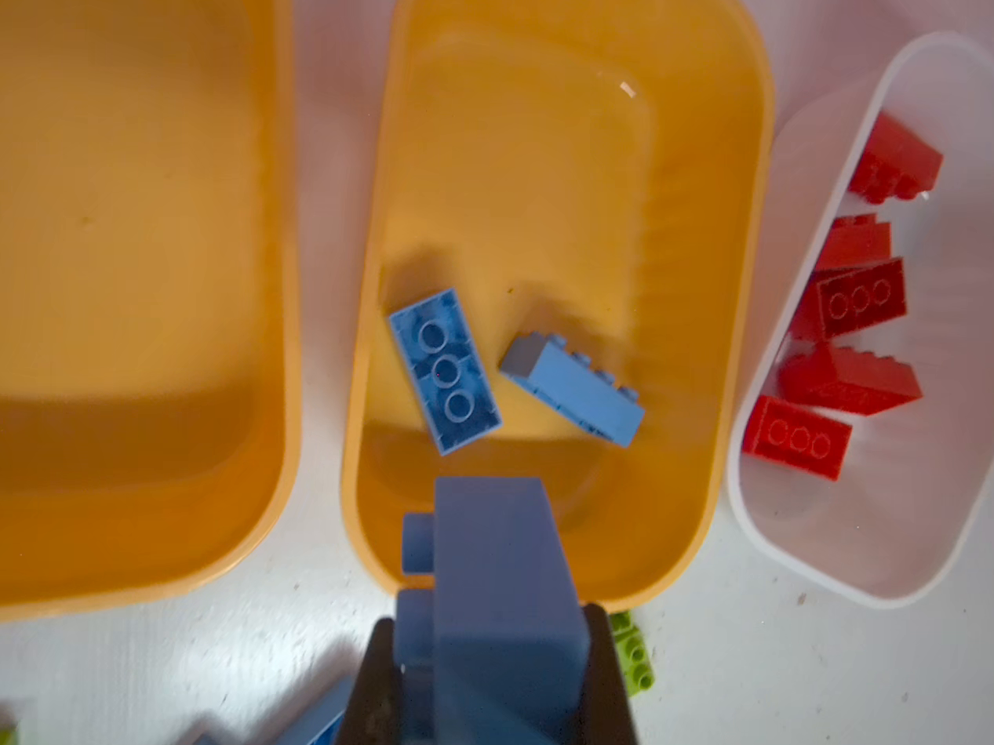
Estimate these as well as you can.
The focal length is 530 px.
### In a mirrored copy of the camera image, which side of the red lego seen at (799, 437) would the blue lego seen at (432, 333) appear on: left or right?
Right.

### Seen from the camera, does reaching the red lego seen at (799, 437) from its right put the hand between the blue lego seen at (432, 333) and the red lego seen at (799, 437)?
No.

